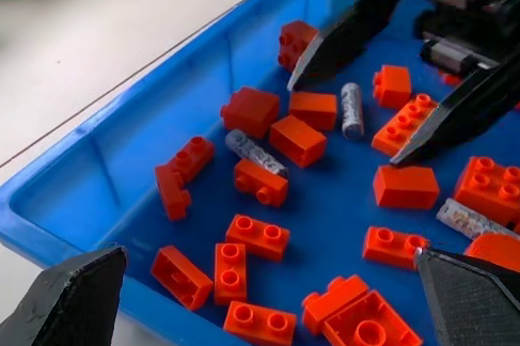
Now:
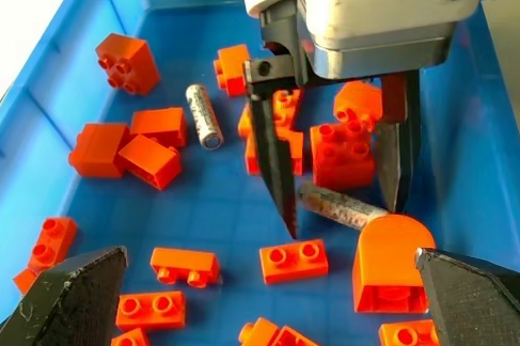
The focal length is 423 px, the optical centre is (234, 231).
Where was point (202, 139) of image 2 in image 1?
[345, 126]
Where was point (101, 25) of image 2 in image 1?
[292, 10]
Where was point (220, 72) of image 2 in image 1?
[379, 82]
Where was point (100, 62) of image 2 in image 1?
[281, 38]
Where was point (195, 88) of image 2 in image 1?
[354, 86]
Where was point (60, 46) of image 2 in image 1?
[260, 10]
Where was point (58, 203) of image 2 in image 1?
[206, 130]
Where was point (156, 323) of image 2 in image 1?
[260, 245]
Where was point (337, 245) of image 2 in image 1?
hidden
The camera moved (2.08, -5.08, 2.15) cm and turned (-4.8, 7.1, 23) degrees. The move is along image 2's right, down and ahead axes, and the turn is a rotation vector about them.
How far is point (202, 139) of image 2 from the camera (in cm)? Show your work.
Match in image 1: (345, 126)
Lens distortion: small
With the camera's turn undone = (345, 126) rotated by (4.8, -7.1, -23) degrees = (237, 65)
Shift in y = 65 − 139 = -74 px
Pixels from centre = 65 − 231 = -166 px
Depth = (focal length × move down − pixels from centre × move ahead) / shift = (423 × (-5.08) − (-166) × 2.15) / (-74) = (-2148.84 − (-356.9)) / (-74) = -1791.94 / (-74) = 24.2 cm
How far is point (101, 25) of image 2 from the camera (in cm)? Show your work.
Match in image 1: (292, 10)
Lens distortion: small
With the camera's turn undone = (292, 10) rotated by (4.8, -7.1, -23) degrees = (139, -32)
Shift in y = -32 − 25 = -57 px
Pixels from centre = -32 − 231 = -263 px
Depth = (focal length × move down − pixels from centre × move ahead) / shift = (423 × (-5.08) − (-263) × 2.15) / (-57) = (-2148.84 − (-565.45)) / (-57) = -1583.39 / (-57) = 27.8 cm
